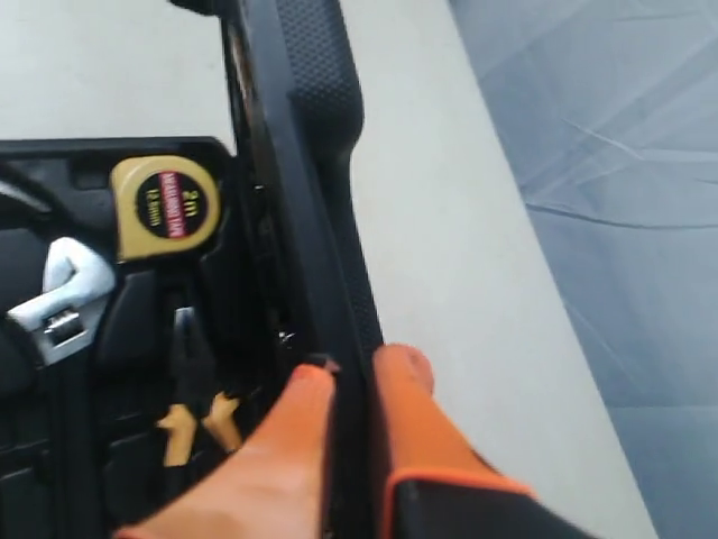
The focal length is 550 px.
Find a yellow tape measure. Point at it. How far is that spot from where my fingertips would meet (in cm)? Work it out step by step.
Where the fingertips would meet: pixel (355, 393), depth ~ 12.0 cm
Yellow tape measure: pixel (165, 193), depth ~ 28.6 cm
Ahead = object depth - fingertip depth = 28.6 - 12.0 = 16.6 cm
Right of the fingertips ~ -9.8 cm
Down from the fingertips ~ -5.9 cm
Distance = sqrt(ahead**2 + right**2 + down**2) = sqrt(16.6**2 + (-9.8)**2 + (-5.9)**2) = 20.2 cm
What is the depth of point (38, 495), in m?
0.24
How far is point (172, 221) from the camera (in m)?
0.29
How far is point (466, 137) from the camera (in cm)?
46.6
